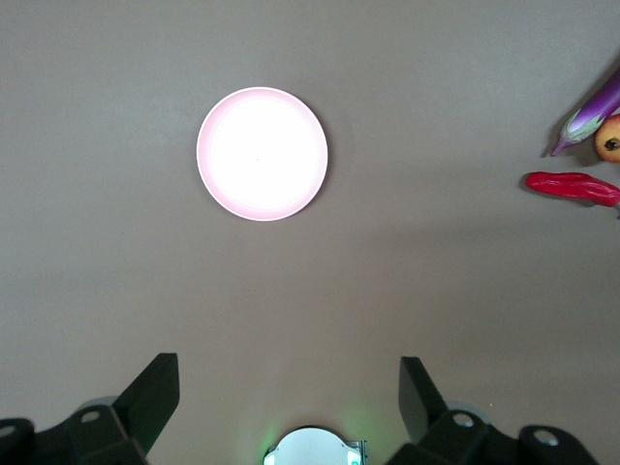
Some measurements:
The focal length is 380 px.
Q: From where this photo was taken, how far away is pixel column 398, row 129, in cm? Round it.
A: About 57 cm
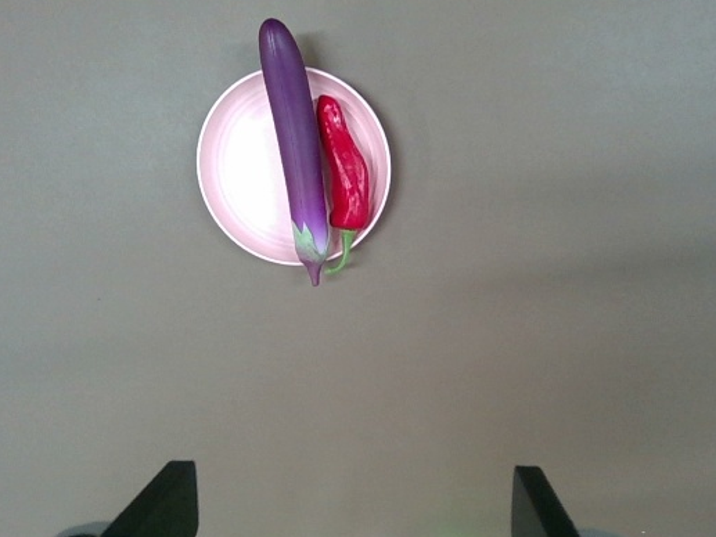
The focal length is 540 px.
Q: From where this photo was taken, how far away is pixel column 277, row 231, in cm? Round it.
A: About 59 cm
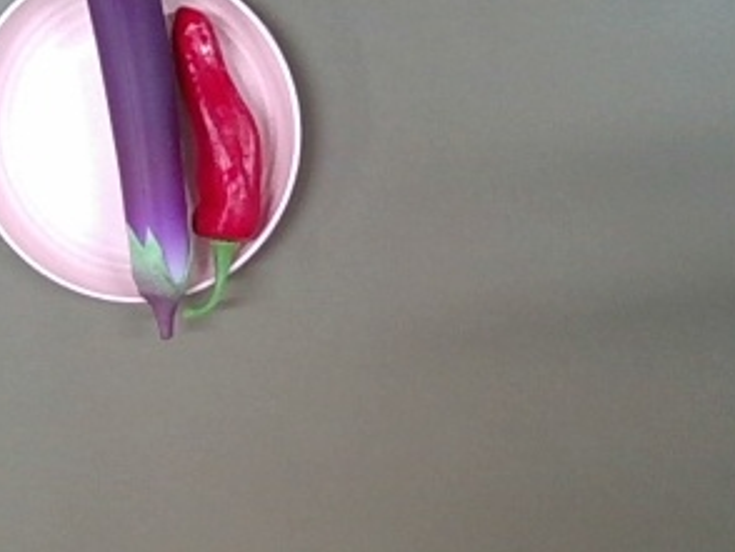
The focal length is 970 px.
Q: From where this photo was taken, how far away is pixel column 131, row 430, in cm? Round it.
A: About 62 cm
